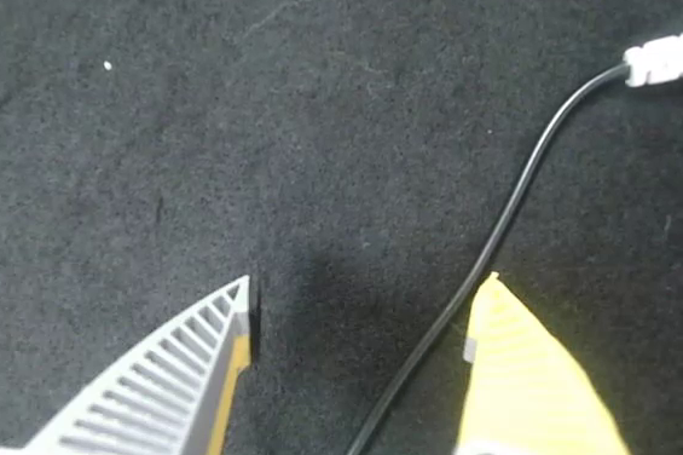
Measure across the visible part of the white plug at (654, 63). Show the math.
Real span ≈ 1.1 cm
Endpoints: (650, 40), (659, 84)
Span in the image = √((659 − 650)² + (84 − 40)²) = 45 px
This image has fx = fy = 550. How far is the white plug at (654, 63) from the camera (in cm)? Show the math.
Distance from the camera = focal length × real span / span in the image = 550 × 1.1 / 45 = 13.4 cm
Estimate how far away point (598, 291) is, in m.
0.134
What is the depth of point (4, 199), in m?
0.151
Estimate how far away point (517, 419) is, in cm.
9.0
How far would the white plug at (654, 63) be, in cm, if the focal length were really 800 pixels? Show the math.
Distance from the camera = focal length × real span / span in the image = 800 × 1.1 / 45 = 19.6 cm
